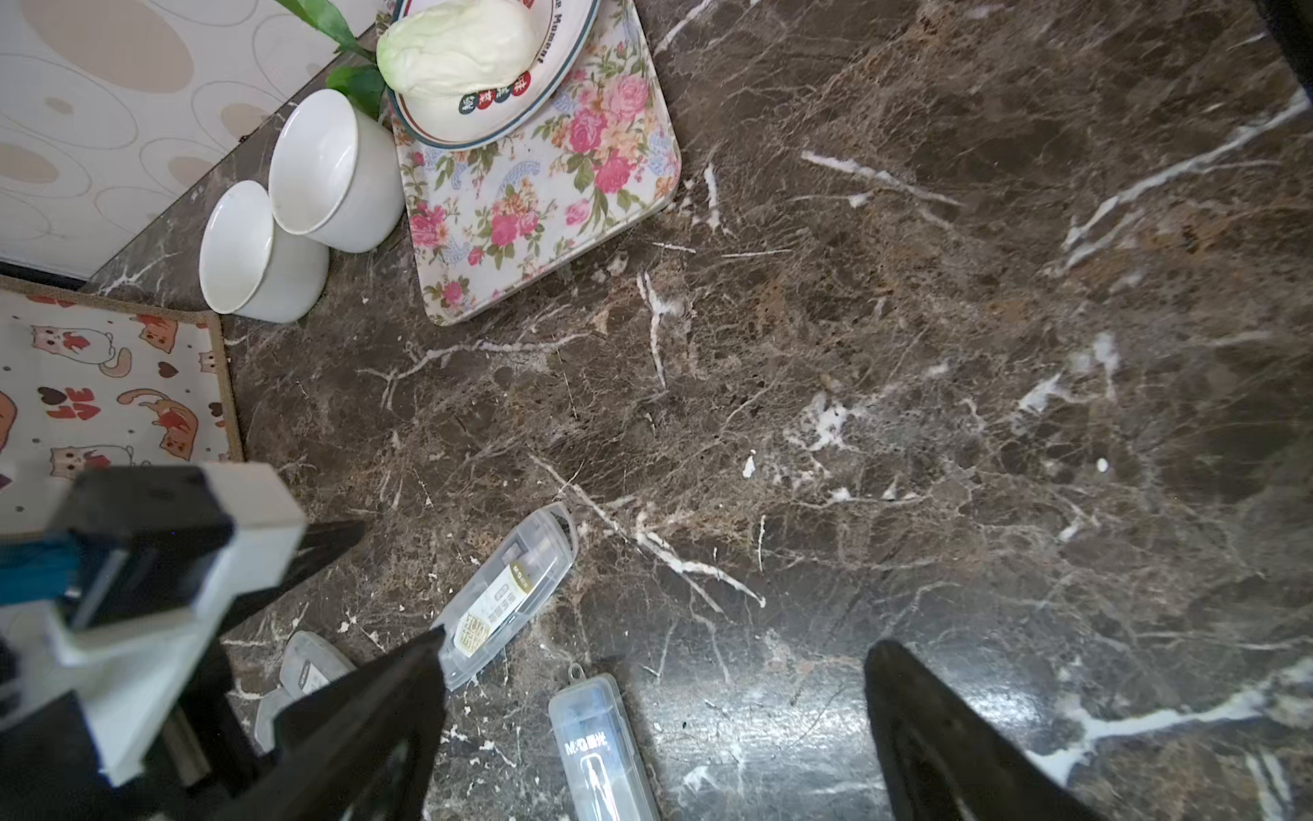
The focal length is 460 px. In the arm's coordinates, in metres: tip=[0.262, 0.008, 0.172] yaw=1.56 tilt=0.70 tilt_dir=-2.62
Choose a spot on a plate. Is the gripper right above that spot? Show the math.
Plate: at (453, 124)
Where the gripper would land: (778, 548)
Offset right in the picture ≈ -0.229 m
Offset up in the picture ≈ 0.280 m
Picture right, in the arm's axes = (cos(yaw), sin(yaw)) = (cos(1.56), sin(1.56)) = (0.011, 1.000)
Picture up, in the arm's axes = (-sin(yaw), cos(yaw)) = (-1.000, 0.011)
Move = offset right · picture right + offset up · picture up = -0.229 · (0.011, 1.000) + 0.280 · (-1.000, 0.011) = (-0.283, -0.226) m
New position = tip + move = (0.262, 0.008) + (-0.283, -0.226) = (-0.021, -0.218) m
Length of the move = √((-0.283)² + (-0.226)²) = 0.362 m
Lined up (within 0.02 m)? 0.362 ≥ 0.02, so no
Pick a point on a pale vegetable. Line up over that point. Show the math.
Pale vegetable: at (462, 46)
Where the gripper would land: (778, 548)
Offset right in the picture ≈ -0.188 m
Offset up in the picture ≈ 0.297 m
Picture right, in the arm's axes = (cos(yaw), sin(yaw)) = (cos(1.56), sin(1.56)) = (0.011, 1.000)
Picture up, in the arm's axes = (-sin(yaw), cos(yaw)) = (-1.000, 0.011)
Move = offset right · picture right + offset up · picture up = -0.188 · (0.011, 1.000) + 0.297 · (-1.000, 0.011) = (-0.299, -0.185) m
New position = tip + move = (0.262, 0.008) + (-0.299, -0.185) = (-0.037, -0.177) m
Length of the move = √((-0.299)² + (-0.185)²) = 0.352 m
Already lined up (within 0.02 m)? 0.352 ≥ 0.02, so no
